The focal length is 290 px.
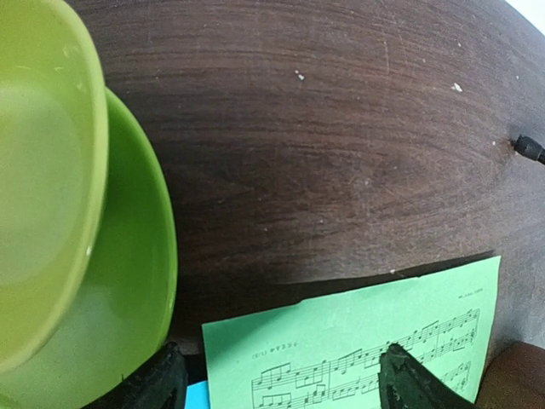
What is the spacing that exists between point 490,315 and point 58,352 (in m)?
0.273

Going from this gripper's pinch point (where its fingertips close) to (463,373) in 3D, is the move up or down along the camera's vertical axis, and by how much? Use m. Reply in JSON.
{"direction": "down", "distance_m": 0.069}

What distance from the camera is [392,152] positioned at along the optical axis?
0.472ft

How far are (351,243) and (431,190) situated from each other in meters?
0.064

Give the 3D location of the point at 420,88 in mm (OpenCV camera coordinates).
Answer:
(88, -78, 154)

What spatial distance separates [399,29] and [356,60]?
5.4 centimetres

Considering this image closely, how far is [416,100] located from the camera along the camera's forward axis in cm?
15.2

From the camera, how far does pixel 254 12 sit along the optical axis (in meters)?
0.122

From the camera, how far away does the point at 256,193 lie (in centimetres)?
12.1

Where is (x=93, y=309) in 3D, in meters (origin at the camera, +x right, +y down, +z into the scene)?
(-0.074, 0.038, 0.093)

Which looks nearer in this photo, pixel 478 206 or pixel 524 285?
pixel 478 206

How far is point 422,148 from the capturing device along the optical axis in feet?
0.497

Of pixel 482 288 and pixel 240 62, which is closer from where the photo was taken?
pixel 240 62

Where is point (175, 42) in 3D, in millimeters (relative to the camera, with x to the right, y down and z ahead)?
(-48, -78, 110)

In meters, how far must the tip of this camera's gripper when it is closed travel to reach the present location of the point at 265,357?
0.026

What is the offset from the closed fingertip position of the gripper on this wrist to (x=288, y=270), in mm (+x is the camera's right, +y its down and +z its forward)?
(3, -28, 31)

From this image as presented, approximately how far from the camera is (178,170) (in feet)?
0.363

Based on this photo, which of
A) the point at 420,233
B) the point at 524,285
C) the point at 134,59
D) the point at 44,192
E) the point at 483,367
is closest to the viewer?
the point at 44,192

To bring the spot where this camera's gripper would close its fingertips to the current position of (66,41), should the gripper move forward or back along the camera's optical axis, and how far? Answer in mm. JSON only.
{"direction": "back", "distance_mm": 41}

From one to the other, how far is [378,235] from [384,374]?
70mm

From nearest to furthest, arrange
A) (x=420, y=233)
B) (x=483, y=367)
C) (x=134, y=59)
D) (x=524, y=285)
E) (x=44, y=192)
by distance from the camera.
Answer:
(x=44, y=192) → (x=134, y=59) → (x=420, y=233) → (x=483, y=367) → (x=524, y=285)

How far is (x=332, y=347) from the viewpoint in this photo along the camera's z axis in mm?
128

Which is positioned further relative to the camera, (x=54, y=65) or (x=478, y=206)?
(x=478, y=206)

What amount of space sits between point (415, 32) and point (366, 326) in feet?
0.625

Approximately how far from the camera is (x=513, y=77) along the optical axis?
20.4 cm

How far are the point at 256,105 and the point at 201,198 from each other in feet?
0.157

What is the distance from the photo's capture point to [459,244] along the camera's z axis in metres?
0.161
